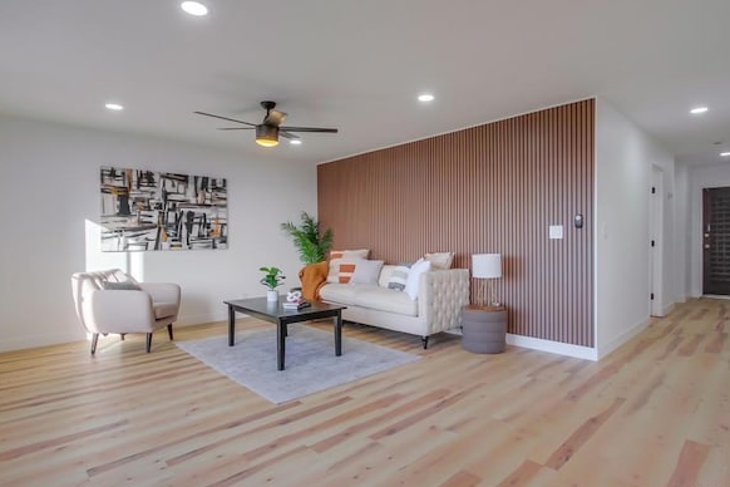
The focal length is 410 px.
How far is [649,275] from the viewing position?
5.72 m

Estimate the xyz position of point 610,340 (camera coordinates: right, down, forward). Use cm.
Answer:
(251, 100, 423)

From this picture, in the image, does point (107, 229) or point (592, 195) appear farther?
point (107, 229)

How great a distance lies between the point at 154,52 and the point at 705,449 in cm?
425

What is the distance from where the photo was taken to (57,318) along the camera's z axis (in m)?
4.77

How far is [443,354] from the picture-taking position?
4186 millimetres

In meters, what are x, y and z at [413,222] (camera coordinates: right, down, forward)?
(0.67, -0.29, 5.69)

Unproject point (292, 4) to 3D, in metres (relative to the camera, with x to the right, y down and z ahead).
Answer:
(-0.41, -1.36, 2.34)

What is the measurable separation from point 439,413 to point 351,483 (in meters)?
0.97

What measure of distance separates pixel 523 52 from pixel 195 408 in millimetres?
3430

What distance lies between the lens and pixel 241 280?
20.7ft

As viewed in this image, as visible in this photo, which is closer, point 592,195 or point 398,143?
point 592,195

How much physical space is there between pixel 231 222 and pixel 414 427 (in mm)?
4520

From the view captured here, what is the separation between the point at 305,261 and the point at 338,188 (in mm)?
1371

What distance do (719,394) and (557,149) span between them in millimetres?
2458

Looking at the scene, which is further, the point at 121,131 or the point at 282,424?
the point at 121,131

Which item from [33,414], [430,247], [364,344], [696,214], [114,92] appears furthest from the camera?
[696,214]

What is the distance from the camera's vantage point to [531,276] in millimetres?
4452

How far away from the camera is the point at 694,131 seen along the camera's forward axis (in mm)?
5214

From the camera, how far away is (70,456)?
2.26m

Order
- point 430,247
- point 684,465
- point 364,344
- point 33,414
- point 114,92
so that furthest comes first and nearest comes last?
point 430,247, point 364,344, point 114,92, point 33,414, point 684,465

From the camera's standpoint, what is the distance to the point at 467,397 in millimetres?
3059

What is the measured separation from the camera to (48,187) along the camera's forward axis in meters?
4.70
